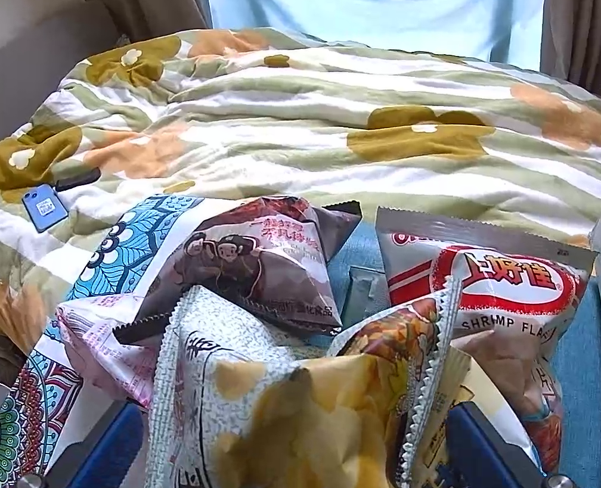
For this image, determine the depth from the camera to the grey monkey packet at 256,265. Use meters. About 0.144 meters
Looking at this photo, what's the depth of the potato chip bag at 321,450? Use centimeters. About 7.4 centimeters
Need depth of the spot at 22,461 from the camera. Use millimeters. About 157 millimeters
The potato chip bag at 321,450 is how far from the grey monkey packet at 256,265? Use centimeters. About 8.3 centimeters
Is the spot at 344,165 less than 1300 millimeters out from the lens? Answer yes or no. Yes
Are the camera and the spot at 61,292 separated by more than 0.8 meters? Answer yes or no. No
